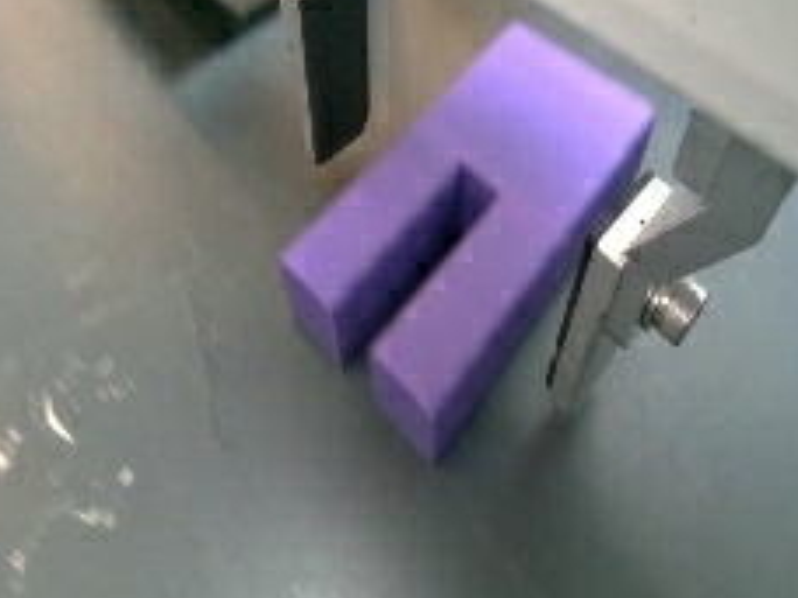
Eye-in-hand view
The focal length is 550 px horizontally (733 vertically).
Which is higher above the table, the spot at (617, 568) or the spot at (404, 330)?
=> spot at (404, 330)
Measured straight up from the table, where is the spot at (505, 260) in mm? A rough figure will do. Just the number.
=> 20
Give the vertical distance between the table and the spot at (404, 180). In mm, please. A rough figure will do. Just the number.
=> 20
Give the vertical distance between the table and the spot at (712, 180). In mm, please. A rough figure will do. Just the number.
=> 61
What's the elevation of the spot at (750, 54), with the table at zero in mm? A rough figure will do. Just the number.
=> 89
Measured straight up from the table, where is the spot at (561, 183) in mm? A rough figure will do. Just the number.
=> 20
